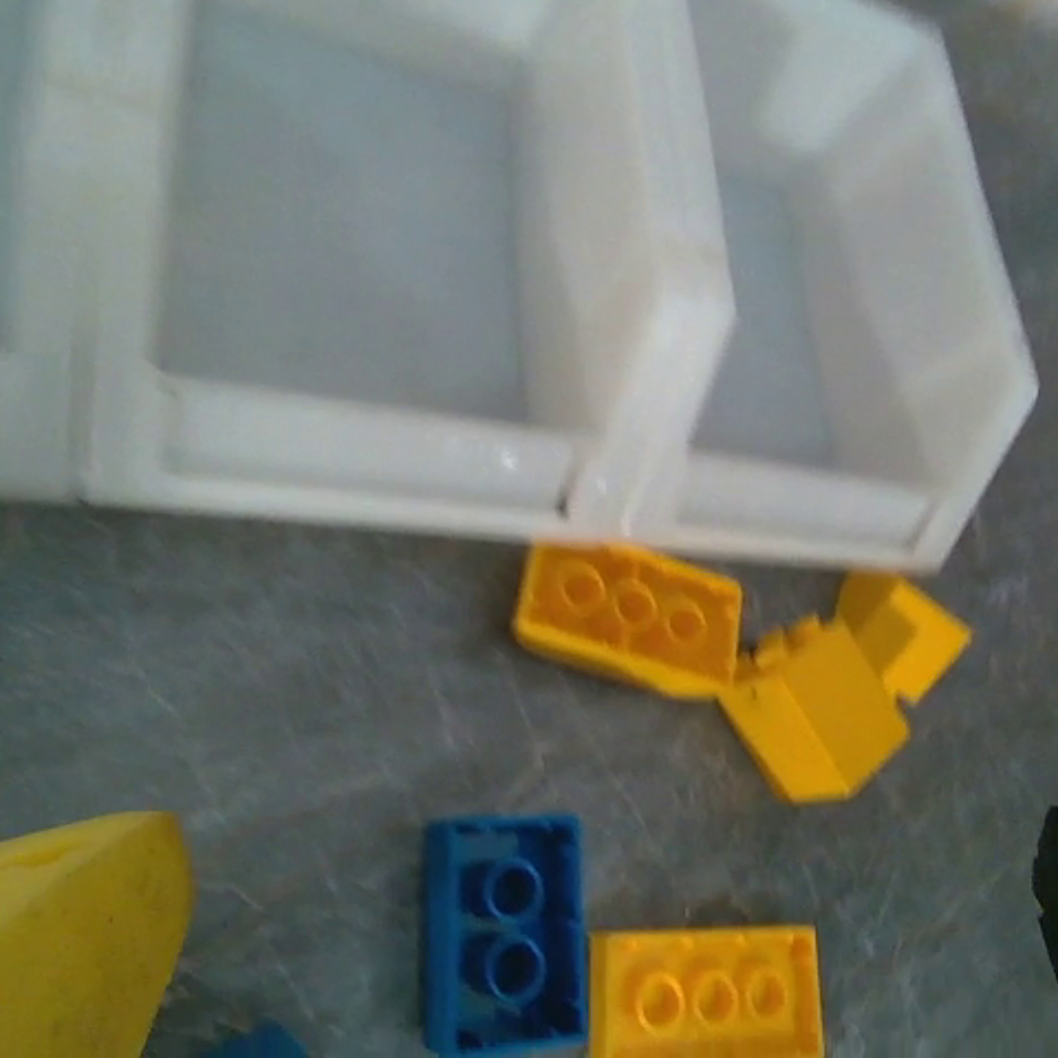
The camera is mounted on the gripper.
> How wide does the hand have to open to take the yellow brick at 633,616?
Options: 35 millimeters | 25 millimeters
35 millimeters
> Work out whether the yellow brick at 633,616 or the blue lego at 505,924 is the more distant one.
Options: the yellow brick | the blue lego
the yellow brick
